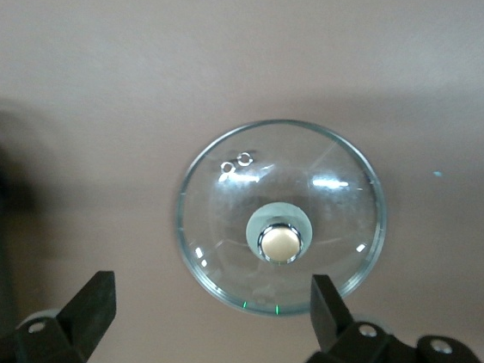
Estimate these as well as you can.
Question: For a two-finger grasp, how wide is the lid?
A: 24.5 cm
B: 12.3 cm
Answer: A

